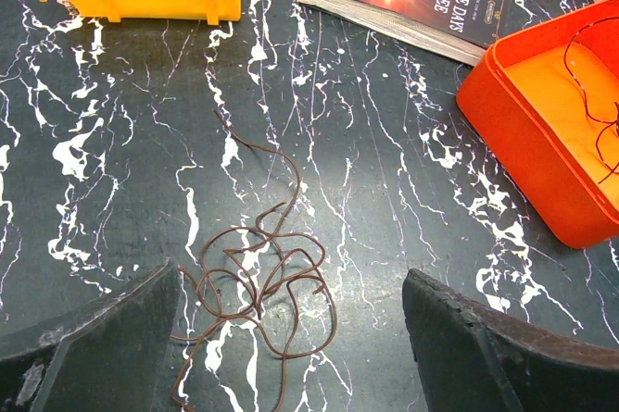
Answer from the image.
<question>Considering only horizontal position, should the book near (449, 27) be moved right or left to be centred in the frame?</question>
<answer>Left</answer>
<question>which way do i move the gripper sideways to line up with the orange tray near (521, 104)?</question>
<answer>Right</answer>
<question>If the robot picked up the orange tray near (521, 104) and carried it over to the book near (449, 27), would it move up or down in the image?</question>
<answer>Up</answer>
